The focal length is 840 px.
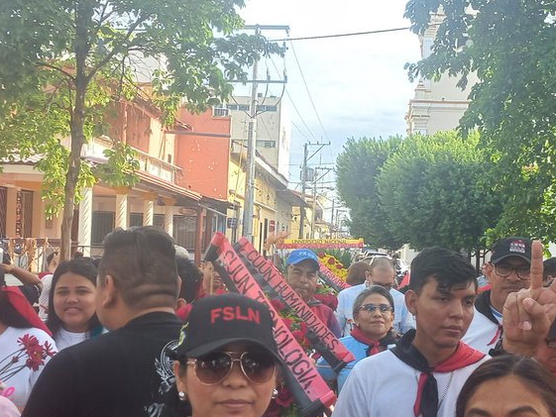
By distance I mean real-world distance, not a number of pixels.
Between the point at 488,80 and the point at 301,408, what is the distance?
23.5 ft

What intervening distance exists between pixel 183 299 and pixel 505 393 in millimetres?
3528

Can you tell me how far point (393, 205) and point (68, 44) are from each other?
1141 inches

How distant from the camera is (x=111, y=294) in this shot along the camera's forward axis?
10.3ft

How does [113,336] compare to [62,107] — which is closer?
[113,336]

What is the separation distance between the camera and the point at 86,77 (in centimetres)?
881

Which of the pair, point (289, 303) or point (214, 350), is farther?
point (289, 303)

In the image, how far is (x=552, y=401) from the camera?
2.13 m

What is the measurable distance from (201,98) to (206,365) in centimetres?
782

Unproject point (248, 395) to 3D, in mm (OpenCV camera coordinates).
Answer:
(-80, 503, 2227)

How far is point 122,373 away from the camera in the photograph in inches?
112

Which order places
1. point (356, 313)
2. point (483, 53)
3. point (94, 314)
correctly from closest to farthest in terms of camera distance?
1. point (94, 314)
2. point (356, 313)
3. point (483, 53)

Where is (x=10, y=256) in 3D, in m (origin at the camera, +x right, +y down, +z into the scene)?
(-5.85, 1.06, 18.51)

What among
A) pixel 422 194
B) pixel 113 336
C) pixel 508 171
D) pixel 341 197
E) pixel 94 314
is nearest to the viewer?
pixel 113 336

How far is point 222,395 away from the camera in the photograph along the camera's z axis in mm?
2209

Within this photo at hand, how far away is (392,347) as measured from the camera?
11.9 feet

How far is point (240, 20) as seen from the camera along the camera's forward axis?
32.3 feet

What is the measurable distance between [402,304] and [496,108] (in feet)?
9.96

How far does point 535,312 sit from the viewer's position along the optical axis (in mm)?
2701

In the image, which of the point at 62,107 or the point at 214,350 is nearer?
the point at 214,350

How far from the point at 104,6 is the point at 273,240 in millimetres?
18843

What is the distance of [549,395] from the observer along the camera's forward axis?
7.00 ft

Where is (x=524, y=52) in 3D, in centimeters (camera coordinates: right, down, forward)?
(279, -176, 956)
